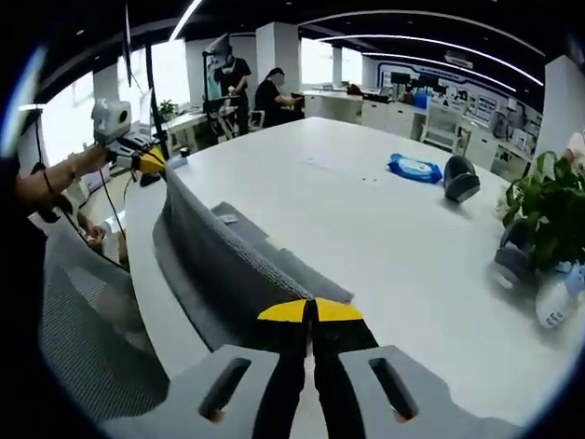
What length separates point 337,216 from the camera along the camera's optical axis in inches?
15.33

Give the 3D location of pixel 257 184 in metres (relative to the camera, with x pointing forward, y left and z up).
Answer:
(0.511, 0.093, 0.093)

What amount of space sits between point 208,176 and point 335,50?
6799mm

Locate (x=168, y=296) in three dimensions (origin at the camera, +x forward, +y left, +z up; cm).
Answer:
(26.1, 20.7, -12.9)

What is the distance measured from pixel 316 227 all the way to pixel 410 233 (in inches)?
7.42

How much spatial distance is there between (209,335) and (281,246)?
18.9 centimetres

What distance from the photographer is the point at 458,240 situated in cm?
30.1

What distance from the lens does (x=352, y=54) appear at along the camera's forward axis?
15.900ft

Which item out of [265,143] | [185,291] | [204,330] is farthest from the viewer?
[265,143]

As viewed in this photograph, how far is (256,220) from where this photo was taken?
1.302ft

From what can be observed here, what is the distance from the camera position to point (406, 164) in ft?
1.70

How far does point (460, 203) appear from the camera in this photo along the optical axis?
0.39 metres

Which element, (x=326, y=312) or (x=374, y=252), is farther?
(x=374, y=252)

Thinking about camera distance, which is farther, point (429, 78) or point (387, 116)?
point (429, 78)

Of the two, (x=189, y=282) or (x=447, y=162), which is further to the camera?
(x=447, y=162)

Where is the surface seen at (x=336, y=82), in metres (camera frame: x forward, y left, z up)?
(5.138, -1.368, 4.421)

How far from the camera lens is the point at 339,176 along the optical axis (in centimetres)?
51.9

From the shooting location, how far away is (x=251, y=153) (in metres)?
0.70

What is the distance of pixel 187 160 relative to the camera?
2.365 feet

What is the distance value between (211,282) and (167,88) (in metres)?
4.85

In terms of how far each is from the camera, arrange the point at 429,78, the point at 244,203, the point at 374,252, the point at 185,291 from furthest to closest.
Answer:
the point at 429,78 > the point at 244,203 > the point at 374,252 > the point at 185,291

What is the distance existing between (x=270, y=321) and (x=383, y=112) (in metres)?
2.88

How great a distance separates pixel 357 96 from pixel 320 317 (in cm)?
370.8
